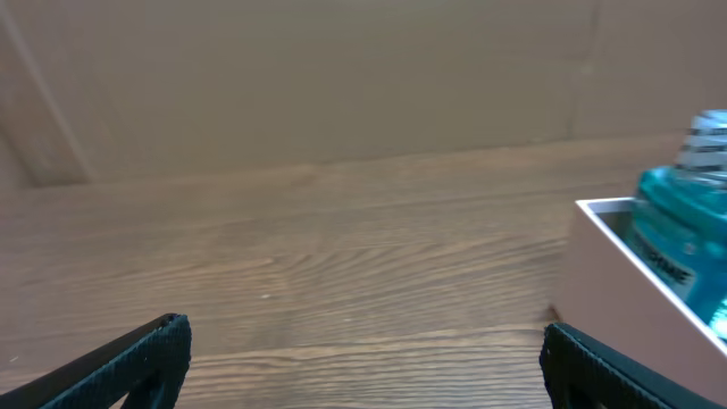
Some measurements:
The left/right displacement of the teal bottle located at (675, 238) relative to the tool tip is 7 inches to the right.
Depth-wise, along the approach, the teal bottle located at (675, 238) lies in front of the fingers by 4 inches.
